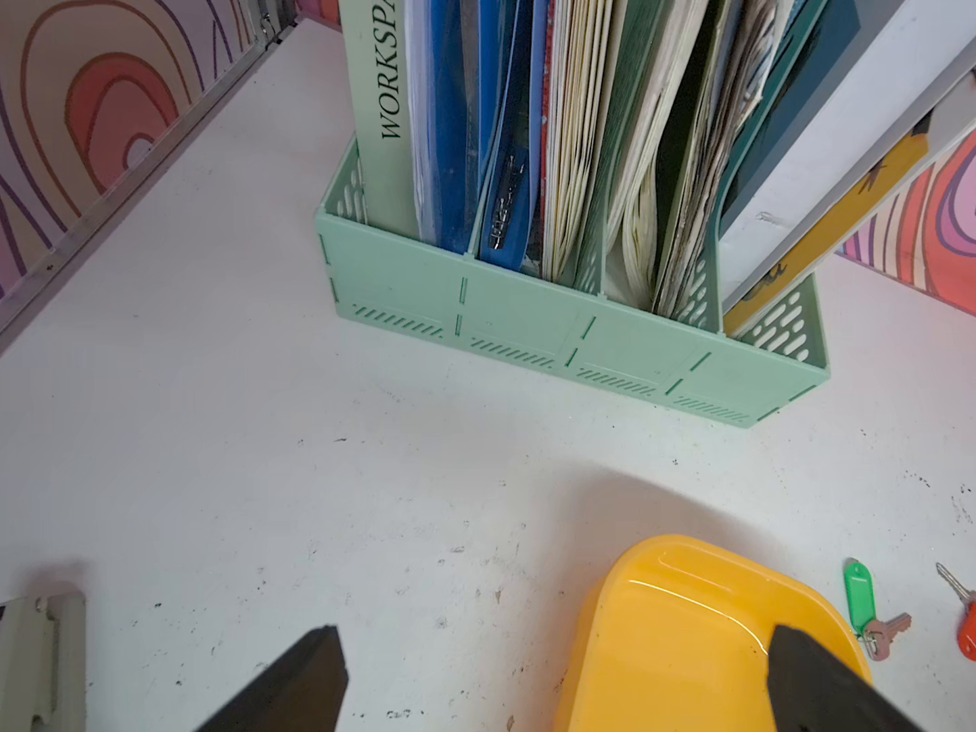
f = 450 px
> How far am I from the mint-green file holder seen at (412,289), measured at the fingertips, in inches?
approx. 9.0 in
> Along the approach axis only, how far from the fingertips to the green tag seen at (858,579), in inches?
approx. 7.3 in
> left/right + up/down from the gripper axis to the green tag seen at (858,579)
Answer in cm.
right 23.2 cm / down 18.0 cm
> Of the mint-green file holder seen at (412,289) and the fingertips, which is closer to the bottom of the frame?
the fingertips
